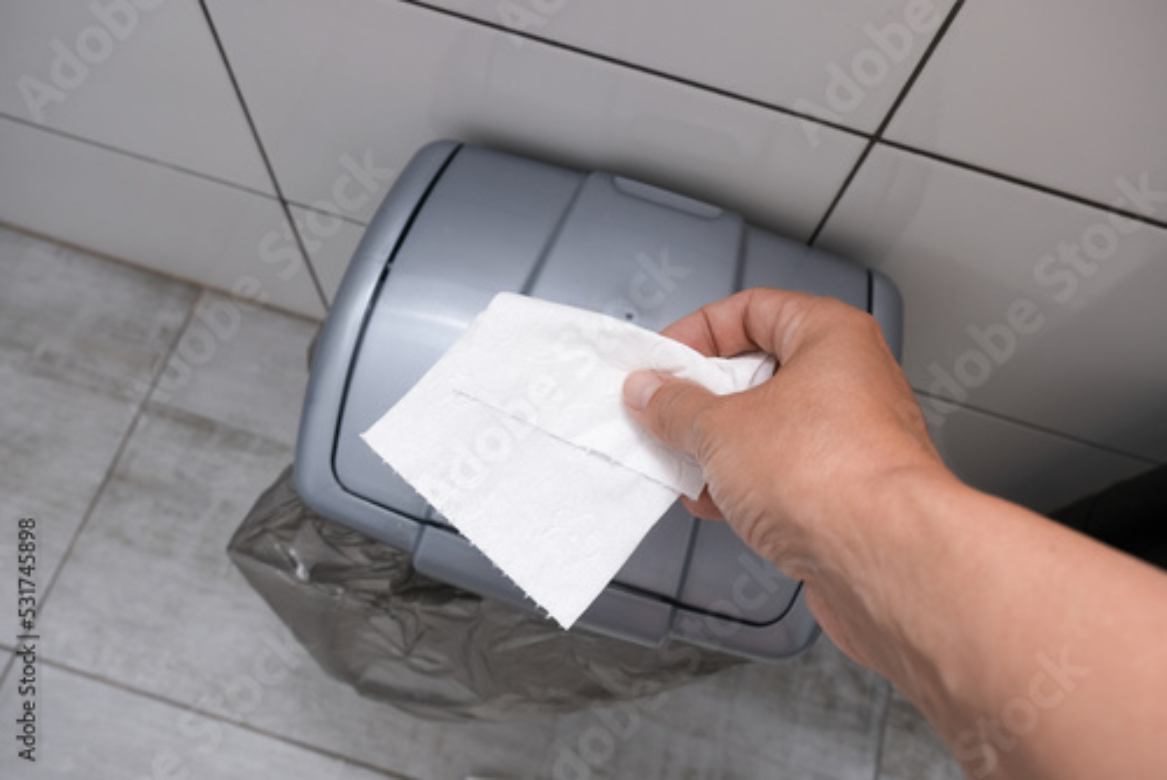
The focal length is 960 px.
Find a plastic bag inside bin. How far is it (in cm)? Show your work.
Position in the image: (435, 629)
Edge pixels: (229, 549), (738, 662)
Span in pixels = sqrt((738 - 229)**2 + (662 - 549)**2) = 521 px
Actual span ~ 30.5 cm
Depth = focal length * actual span / span in pixels = 960 * 30.5 / 521 = 56.2 cm
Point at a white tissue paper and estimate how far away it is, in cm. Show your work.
Position in the image: (549, 442)
Edge pixels: (390, 465), (769, 377)
Span in pixels = sqrt((769 - 390)**2 + (465 - 377)**2) = 389 px
Actual span ~ 16.2 cm
Depth = focal length * actual span / span in pixels = 960 * 16.2 / 389 = 40.0 cm
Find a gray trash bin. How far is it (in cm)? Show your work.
Position in the image: (561, 262)
Edge pixels: (374, 220), (813, 622)
Span in pixels = sqrt((813 - 374)**2 + (622 - 220)**2) = 595 px
Actual span ~ 28.1 cm
Depth = focal length * actual span / span in pixels = 960 * 28.1 / 595 = 45.3 cm
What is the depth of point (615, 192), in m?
0.478
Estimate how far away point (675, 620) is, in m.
0.444
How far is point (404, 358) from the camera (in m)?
0.444
